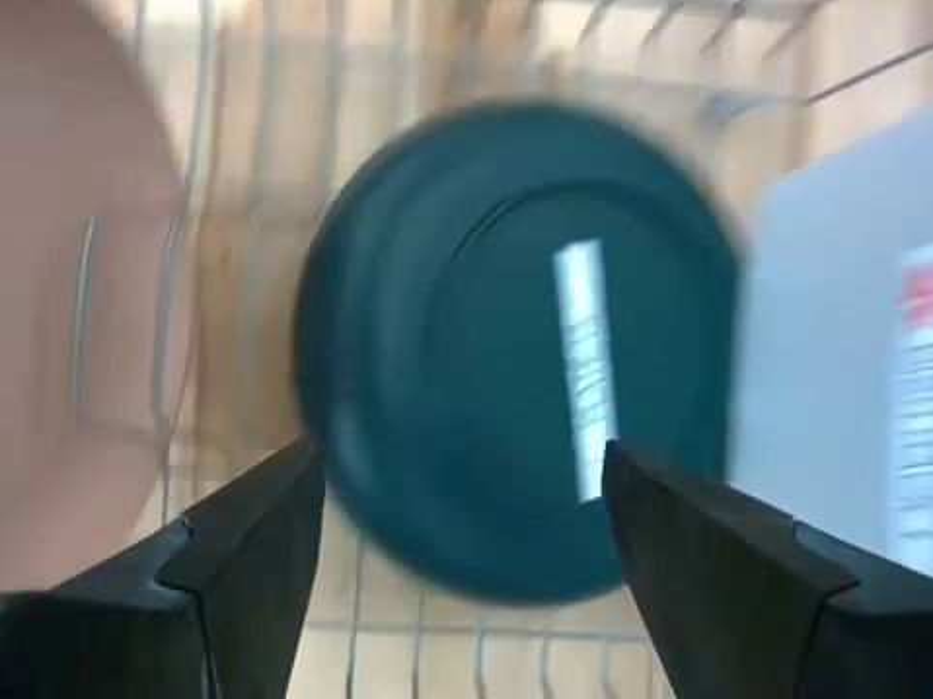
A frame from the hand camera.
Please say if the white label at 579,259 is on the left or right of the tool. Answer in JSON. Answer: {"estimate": "right"}
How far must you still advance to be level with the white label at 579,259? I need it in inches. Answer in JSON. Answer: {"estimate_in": 4.8}
